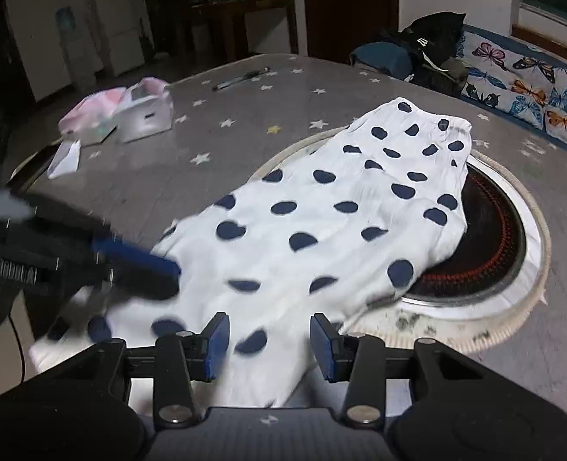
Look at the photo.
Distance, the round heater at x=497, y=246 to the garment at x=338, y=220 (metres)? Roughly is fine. That's roughly 0.16 metres.
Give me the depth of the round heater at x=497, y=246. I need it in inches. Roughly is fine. It's 10 inches away.
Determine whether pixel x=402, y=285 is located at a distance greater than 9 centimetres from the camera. Yep.
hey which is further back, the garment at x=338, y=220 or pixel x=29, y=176 Pixel x=29, y=176, by depth.
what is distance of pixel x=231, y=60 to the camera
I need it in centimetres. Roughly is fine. 209 centimetres.
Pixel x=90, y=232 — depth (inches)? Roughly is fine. It's roughly 7 inches from the lens.
